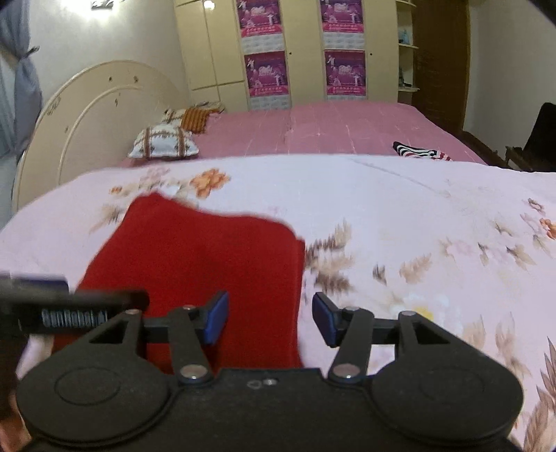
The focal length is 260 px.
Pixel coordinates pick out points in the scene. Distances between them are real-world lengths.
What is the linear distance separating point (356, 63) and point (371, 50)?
20.7 centimetres

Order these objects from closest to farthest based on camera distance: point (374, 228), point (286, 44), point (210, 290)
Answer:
point (210, 290)
point (374, 228)
point (286, 44)

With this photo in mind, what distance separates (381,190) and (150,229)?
0.989 feet

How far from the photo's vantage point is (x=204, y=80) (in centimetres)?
211.0

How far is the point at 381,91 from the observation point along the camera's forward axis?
2034 mm

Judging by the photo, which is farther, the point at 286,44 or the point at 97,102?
the point at 286,44

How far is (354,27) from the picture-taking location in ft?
5.38

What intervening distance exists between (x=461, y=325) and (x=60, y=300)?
0.962 ft

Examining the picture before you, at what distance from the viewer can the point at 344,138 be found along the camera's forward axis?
1.07 meters

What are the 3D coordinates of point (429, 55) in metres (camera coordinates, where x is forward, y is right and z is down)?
(1.939, 1.768, -2.030)

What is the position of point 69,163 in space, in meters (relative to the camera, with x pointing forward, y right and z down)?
(0.905, -0.962, -0.349)

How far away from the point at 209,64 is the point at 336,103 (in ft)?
4.32

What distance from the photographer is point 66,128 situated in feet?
2.77

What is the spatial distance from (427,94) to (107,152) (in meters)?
3.17

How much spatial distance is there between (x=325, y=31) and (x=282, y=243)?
2.40 m

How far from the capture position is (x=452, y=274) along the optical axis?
218 millimetres

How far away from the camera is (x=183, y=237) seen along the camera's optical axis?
22.1 centimetres

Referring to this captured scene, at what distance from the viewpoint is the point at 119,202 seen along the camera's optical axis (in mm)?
394

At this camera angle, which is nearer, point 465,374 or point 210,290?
point 465,374

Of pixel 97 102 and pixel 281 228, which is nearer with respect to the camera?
pixel 281 228

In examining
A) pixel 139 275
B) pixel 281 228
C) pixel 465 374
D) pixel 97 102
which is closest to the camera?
pixel 465 374

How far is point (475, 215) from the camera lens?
0.912 feet

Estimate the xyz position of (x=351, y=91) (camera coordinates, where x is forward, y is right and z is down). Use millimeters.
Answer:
(2081, 748, -1379)
